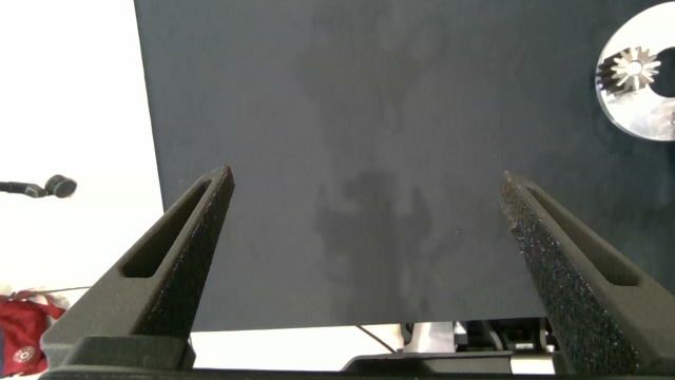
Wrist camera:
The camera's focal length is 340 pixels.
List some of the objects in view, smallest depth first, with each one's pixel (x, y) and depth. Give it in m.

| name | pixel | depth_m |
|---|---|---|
| silver metal gear | [633, 69] | 0.345 |
| silver metal disc | [638, 111] | 0.365 |

